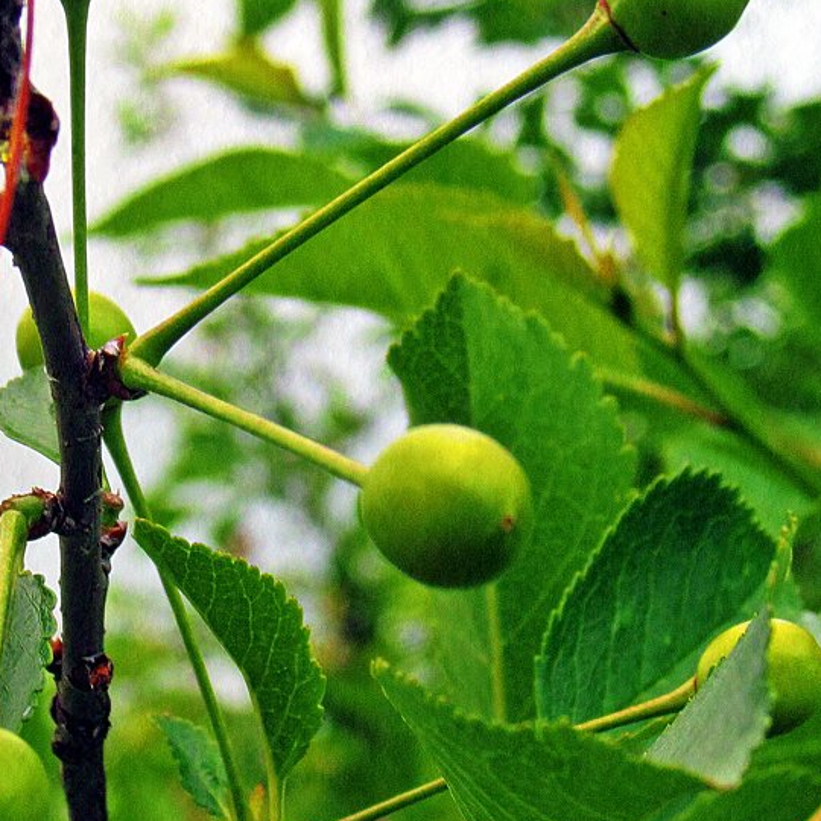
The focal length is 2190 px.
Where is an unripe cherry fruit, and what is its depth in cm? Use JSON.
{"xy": [446, 505], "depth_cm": 14.4}
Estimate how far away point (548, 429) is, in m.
0.205
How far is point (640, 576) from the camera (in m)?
0.188
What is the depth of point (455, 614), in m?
0.213
